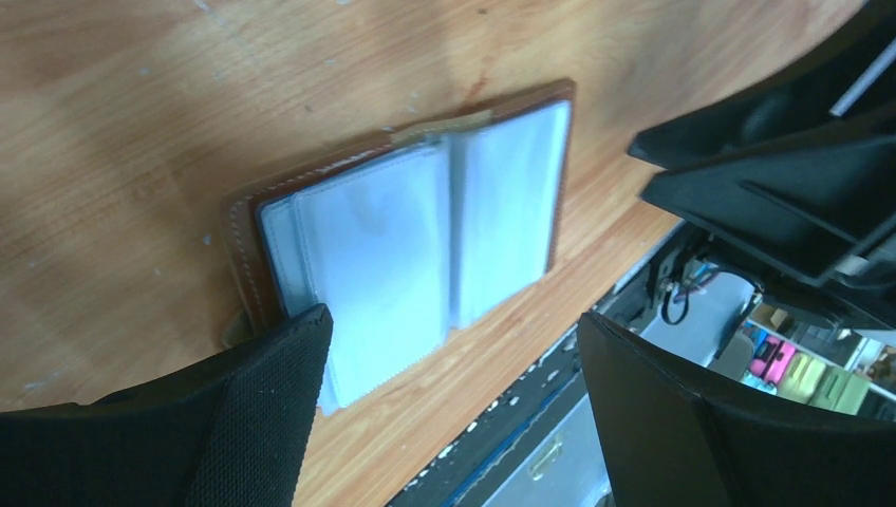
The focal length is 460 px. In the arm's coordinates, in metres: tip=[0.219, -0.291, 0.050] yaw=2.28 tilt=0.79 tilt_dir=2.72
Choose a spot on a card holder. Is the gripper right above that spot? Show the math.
Card holder: pixel (399, 232)
Going straight down, the gripper lands at: (399, 274)
Error right in the image ≈ 0.001 m
Error up in the image ≈ 0.018 m
Image right, in the arm's axes = (cos(yaw), sin(yaw)) = (cos(2.28), sin(2.28)) = (-0.651, 0.759)
Image up, in the arm's axes = (-sin(yaw), cos(yaw)) = (-0.759, -0.651)
Move = error right × image right + error up × image up = 0.001 × (-0.651, 0.759) + 0.018 × (-0.759, -0.651) = (-0.014, -0.011) m
New position = tip + move = (0.219, -0.291) + (-0.014, -0.011) = (0.205, -0.302) m
Length of the move = √((-0.014)² + (-0.011)²) = 0.018 m
Lined up (within 0.02 m)? 0.018 < 0.02, so yes
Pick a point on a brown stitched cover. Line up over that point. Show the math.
Brown stitched cover: pixel (253, 274)
Going straight down, the gripper lands at: (399, 274)
Error right in the image ≈ -0.048 m
Error up in the image ≈ 0.019 m
Image right, in the arm's axes = (cos(yaw), sin(yaw)) = (cos(2.28), sin(2.28)) = (-0.651, 0.759)
Image up, in the arm's axes = (-sin(yaw), cos(yaw)) = (-0.759, -0.651)
Move = error right × image right + error up × image up = -0.048 × (-0.651, 0.759) + 0.019 × (-0.759, -0.651) = (0.017, -0.049) m
New position = tip + move = (0.219, -0.291) + (0.017, -0.049) = (0.236, -0.340) m
Length of the move = √(0.017² + (-0.049)²) = 0.052 m
Lined up to begin with (within 0.02 m)? 0.052 ≥ 0.02, so no
